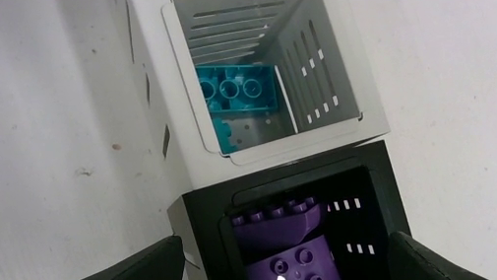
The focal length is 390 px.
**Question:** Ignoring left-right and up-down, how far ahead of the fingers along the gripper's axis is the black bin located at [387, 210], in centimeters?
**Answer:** Around 4.0 centimeters forward.

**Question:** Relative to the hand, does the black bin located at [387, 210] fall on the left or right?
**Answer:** I'd say right.

